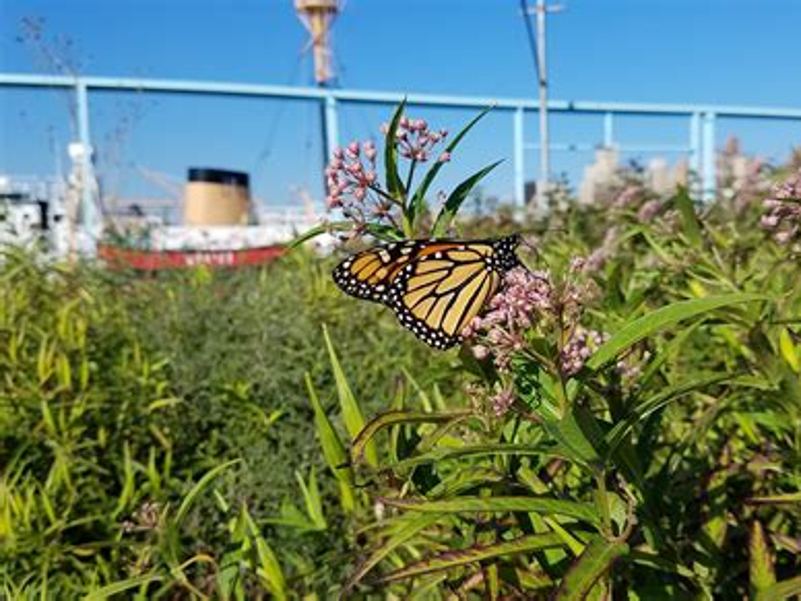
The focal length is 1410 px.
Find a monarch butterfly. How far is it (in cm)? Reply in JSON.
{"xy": [430, 281], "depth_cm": 58.3}
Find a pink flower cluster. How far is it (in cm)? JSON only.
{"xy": [529, 312], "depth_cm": 50.9}
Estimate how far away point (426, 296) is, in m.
0.582
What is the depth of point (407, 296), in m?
0.584
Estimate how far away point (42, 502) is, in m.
0.854
